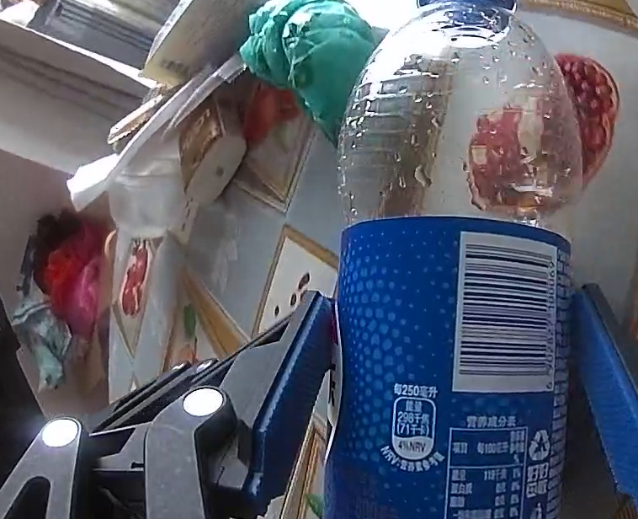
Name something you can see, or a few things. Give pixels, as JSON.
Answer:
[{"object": "empty clear Pepsi bottle", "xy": [453, 258]}]

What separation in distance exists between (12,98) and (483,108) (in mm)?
1534

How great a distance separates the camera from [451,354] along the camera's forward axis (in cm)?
9.6

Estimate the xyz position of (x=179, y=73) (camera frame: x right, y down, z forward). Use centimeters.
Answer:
(-11.5, -13.9, 38.2)

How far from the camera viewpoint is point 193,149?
13.36 inches

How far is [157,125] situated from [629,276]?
315mm

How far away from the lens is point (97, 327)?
1.316m

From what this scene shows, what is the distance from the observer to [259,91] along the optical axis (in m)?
0.337

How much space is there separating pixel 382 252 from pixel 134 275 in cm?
46.2

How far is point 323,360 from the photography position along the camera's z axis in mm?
116

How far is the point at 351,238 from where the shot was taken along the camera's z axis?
0.387 feet

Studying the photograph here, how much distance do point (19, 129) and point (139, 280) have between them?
1066 millimetres

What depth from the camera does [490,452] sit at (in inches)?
3.60

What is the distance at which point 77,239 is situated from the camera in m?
1.397

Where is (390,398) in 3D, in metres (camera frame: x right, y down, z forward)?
(0.013, 0.027, 0.099)

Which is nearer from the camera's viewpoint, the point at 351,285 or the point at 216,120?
the point at 351,285

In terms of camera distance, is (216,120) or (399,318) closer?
(399,318)

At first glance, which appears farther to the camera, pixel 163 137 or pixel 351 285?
pixel 163 137
